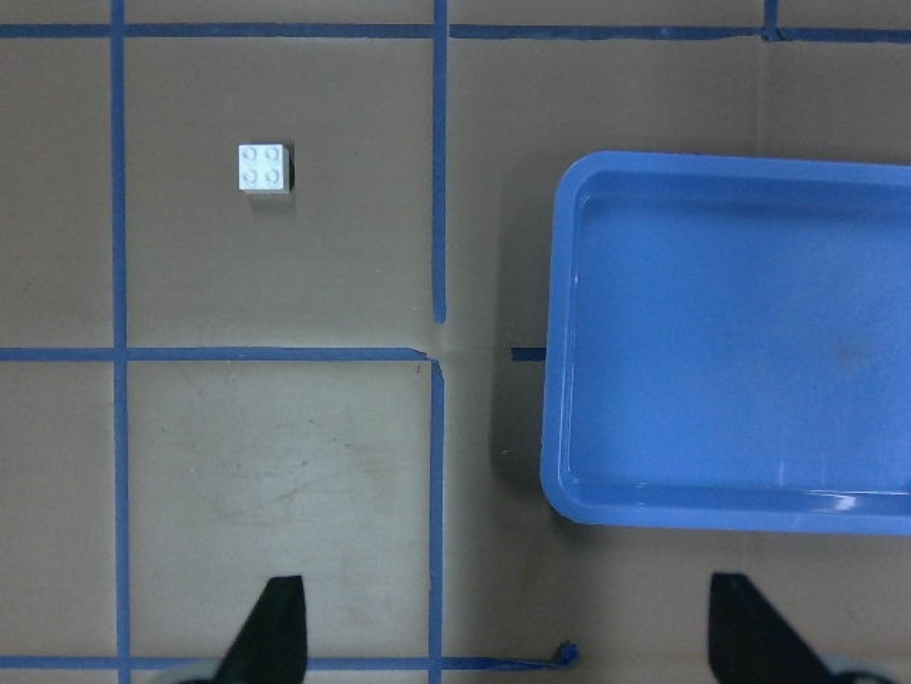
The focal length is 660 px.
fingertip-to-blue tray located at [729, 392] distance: 0.394 metres
